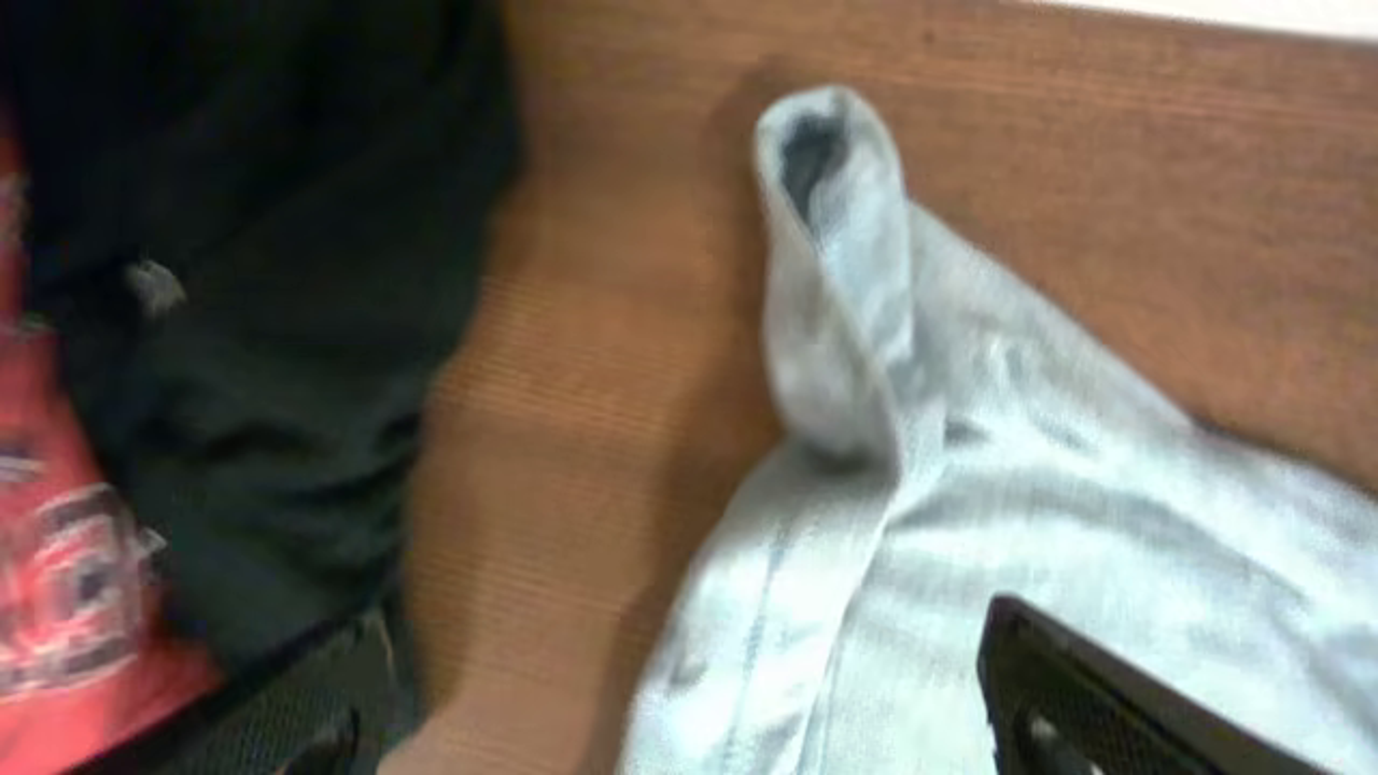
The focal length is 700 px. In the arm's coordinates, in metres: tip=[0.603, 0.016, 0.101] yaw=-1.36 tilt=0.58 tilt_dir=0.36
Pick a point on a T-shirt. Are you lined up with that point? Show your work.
T-shirt: at (97, 677)
Going straight down, the gripper lands at: (718, 559)
Error right in the image ≈ -0.149 m
Error up in the image ≈ -0.028 m
Image right, in the arm's axes = (cos(yaw), sin(yaw)) = (cos(-1.36), sin(-1.36)) = (0.209, -0.978)
Image up, in the arm's axes = (-sin(yaw), cos(yaw)) = (0.978, 0.209)
Move = error right × image right + error up × image up = -0.149 × (0.209, -0.978) + (-0.028) × (0.978, 0.209) = (-0.059, 0.140) m
New position = tip + move = (0.603, 0.016) + (-0.059, 0.140) = (0.544, 0.156) m
Length of the move = √((-0.059)² + 0.140²) = 0.152 m
Lined up (within 0.02 m)? 0.152 ≥ 0.02, so no
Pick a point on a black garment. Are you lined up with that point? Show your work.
Black garment: at (270, 141)
Going straight down, the gripper lands at: (718, 559)
Error right in the image ≈ -0.110 m
Error up in the image ≈ 0.103 m
Image right, in the arm's axes = (cos(yaw), sin(yaw)) = (cos(-1.36), sin(-1.36)) = (0.209, -0.978)
Image up, in the arm's axes = (-sin(yaw), cos(yaw)) = (0.978, 0.209)
Move = error right × image right + error up × image up = -0.110 × (0.209, -0.978) + 0.103 × (0.978, 0.209) = (0.078, 0.129) m
New position = tip + move = (0.603, 0.016) + (0.078, 0.129) = (0.681, 0.145) m
Length of the move = √(0.078² + 0.129²) = 0.151 m
Lined up (within 0.02 m)? 0.151 ≥ 0.02, so no
